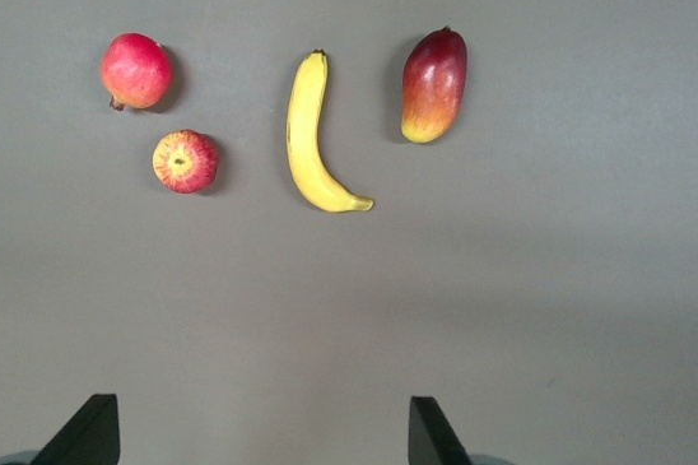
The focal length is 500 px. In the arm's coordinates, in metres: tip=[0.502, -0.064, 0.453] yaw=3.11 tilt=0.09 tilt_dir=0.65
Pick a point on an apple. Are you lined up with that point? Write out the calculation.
Apple: pixel (184, 159)
Going straight down, the gripper lands at: (311, 233)
Gap right in the picture ≈ -0.137 m
Gap up in the picture ≈ 0.094 m
Picture right, in the arm's axes = (cos(yaw), sin(yaw)) = (cos(3.11), sin(3.11)) = (-1.000, 0.032)
Picture up, in the arm's axes = (-sin(yaw), cos(yaw)) = (-0.032, -1.000)
Move = gap right * picture right + gap up * picture up = -0.137 * (-1.000, 0.032) + 0.094 * (-0.032, -1.000) = (0.134, -0.098) m
Target = tip + move = (0.502, -0.064) + (0.134, -0.098) = (0.636, -0.162) m
Length of the move = sqrt(0.134^2 + (-0.098)^2) = 0.166 m
Lined up (within 0.02 m)? 0.166 >= 0.02, so no
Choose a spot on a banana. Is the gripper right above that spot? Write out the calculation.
Banana: pixel (313, 180)
Going straight down, the gripper lands at: (311, 233)
Gap right in the picture ≈ 0.006 m
Gap up in the picture ≈ 0.067 m
Picture right, in the arm's axes = (cos(yaw), sin(yaw)) = (cos(3.11), sin(3.11)) = (-1.000, 0.032)
Picture up, in the arm's axes = (-sin(yaw), cos(yaw)) = (-0.032, -1.000)
Move = gap right * picture right + gap up * picture up = 0.006 * (-1.000, 0.032) + 0.067 * (-0.032, -1.000) = (-0.008, -0.067) m
Target = tip + move = (0.502, -0.064) + (-0.008, -0.067) = (0.494, -0.131) m
Length of the move = sqrt((-0.008)^2 + (-0.067)^2) = 0.067 m
Lined up (within 0.02 m)? 0.067 >= 0.02, so no
